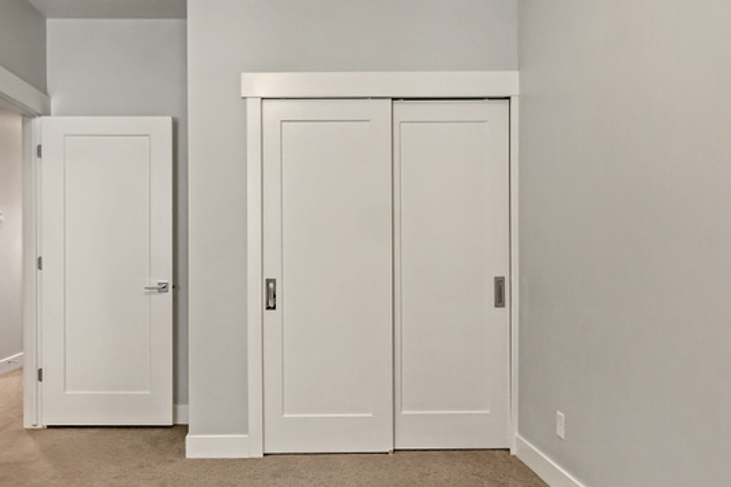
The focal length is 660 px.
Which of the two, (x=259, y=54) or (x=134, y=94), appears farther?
(x=134, y=94)

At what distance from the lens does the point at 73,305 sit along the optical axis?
4118 millimetres

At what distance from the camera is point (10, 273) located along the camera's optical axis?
20.3ft

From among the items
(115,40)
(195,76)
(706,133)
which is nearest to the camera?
(706,133)

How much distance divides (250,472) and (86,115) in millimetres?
2576

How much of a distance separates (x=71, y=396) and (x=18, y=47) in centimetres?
221

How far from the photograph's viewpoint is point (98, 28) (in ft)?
14.1

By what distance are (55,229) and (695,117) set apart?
3605 millimetres

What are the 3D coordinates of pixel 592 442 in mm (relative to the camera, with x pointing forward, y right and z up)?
(2891, 943, -841)

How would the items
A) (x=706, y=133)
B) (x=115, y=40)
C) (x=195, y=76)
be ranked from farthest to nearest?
(x=115, y=40), (x=195, y=76), (x=706, y=133)

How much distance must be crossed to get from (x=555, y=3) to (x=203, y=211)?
6.82 ft

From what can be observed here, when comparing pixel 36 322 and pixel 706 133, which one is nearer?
pixel 706 133

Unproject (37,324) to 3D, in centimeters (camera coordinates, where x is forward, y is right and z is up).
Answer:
(410, -215, -53)

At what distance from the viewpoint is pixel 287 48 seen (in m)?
3.68

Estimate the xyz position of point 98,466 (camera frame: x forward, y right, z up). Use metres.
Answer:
(3.39, -1.44, -1.20)

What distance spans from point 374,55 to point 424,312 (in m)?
1.47

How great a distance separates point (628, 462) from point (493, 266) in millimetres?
1424

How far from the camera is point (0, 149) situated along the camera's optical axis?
606 centimetres

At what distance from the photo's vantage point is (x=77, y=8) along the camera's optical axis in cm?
408

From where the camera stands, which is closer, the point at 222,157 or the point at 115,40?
the point at 222,157

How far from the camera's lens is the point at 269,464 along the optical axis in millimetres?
3498

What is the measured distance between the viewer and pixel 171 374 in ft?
13.8

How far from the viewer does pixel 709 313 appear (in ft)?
6.97
